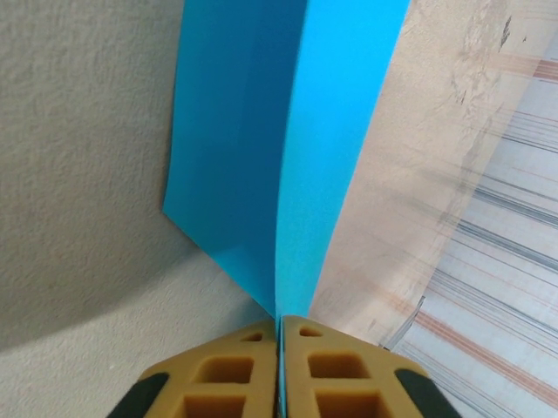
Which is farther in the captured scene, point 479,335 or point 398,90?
point 479,335

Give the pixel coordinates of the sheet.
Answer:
(289, 131)

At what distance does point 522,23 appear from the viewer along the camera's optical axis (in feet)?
1.021

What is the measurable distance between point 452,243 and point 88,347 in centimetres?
71.3

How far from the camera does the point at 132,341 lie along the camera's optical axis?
10.0 centimetres

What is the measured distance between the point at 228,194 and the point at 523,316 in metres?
0.752

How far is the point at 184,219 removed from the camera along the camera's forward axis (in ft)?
0.272

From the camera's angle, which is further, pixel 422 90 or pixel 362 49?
pixel 422 90

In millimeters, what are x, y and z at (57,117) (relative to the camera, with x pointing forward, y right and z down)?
(60, -39, -16)

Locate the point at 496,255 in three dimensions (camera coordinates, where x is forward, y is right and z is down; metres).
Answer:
(0.633, 0.416, 0.092)

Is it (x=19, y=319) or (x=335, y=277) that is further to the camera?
(x=335, y=277)

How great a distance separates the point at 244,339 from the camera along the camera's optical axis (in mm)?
78

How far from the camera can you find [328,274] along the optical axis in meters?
0.203

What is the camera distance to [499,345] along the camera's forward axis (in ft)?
2.157

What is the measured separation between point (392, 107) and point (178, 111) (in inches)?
5.04

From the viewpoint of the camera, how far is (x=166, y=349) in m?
0.114

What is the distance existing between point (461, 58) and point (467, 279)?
1.881 ft

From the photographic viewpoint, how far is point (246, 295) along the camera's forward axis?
5.49 inches
